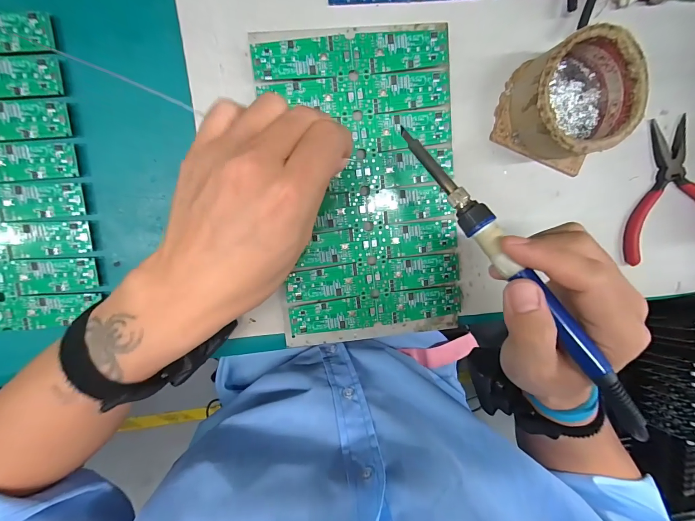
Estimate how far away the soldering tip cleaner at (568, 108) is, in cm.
25.0
